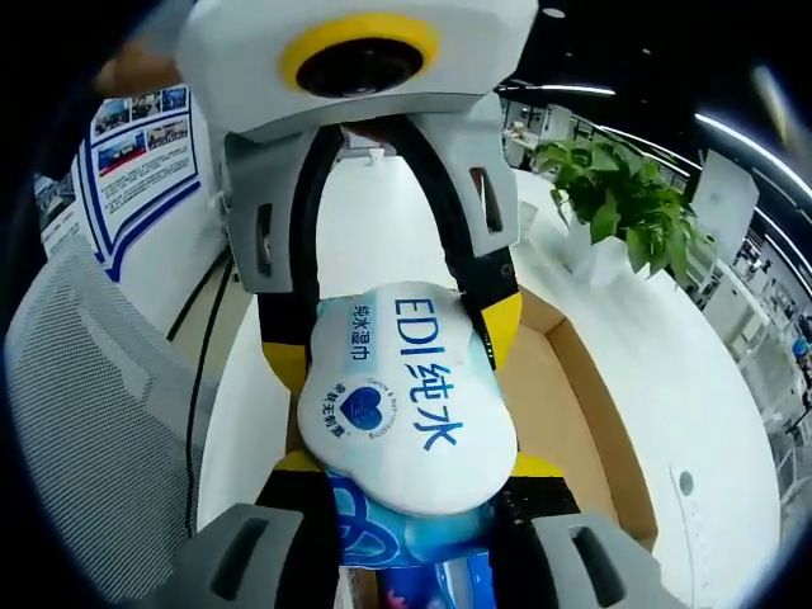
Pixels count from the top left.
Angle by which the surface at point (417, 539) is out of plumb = 73 degrees
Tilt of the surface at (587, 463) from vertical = 79 degrees
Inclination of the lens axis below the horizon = 41 degrees
